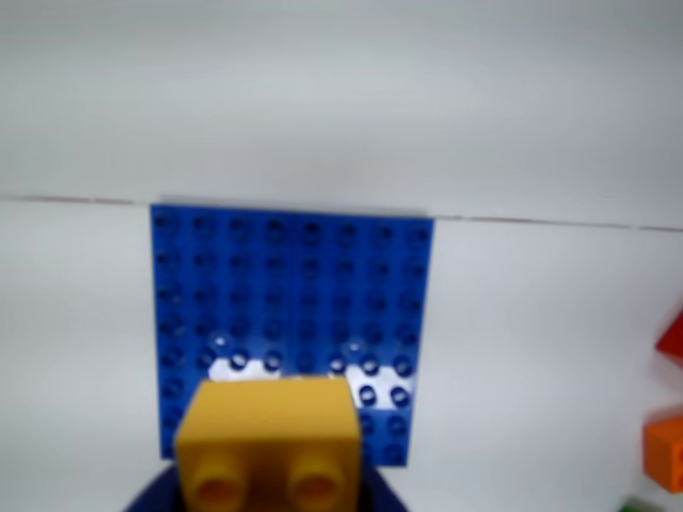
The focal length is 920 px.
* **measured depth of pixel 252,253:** 0.357 meters.
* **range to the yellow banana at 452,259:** Not in this picture.
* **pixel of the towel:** Can't see any towel.
